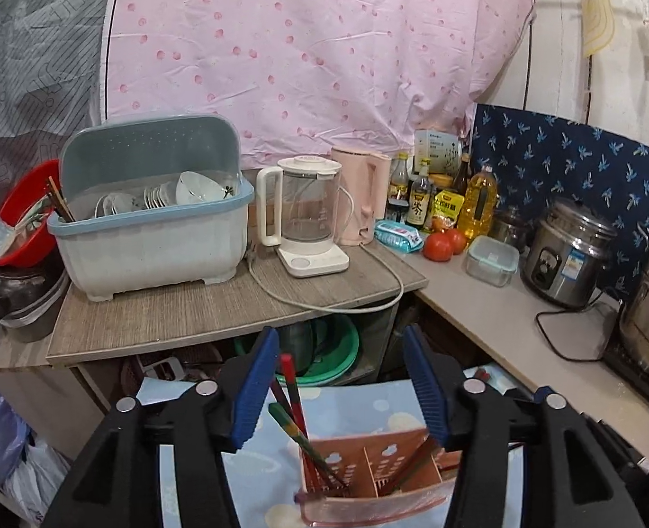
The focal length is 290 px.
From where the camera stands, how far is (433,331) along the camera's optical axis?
774 millimetres

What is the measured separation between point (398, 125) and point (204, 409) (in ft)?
3.324

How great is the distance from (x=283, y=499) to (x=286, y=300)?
340 millimetres

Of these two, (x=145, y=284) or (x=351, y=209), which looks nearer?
(x=145, y=284)

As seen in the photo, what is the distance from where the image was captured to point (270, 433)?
0.354m

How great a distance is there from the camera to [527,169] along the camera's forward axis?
0.846 m

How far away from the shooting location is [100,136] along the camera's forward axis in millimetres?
403

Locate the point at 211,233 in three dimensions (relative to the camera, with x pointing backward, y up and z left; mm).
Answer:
(-472, 51, 193)

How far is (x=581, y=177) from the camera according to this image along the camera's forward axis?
0.645 meters

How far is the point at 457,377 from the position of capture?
83mm

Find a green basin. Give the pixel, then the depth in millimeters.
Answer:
(333, 349), 807 millimeters

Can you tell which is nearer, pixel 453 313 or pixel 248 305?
pixel 248 305

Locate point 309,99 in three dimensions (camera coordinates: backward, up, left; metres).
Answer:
(-0.690, 0.436, 0.044)

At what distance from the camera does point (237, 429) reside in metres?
0.069

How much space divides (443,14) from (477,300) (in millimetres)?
944

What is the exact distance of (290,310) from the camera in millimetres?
511

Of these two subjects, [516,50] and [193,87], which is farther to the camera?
[516,50]

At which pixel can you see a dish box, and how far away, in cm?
(148, 230), 41.0 cm

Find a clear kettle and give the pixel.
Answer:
[305, 221]

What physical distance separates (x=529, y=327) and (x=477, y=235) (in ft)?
1.240
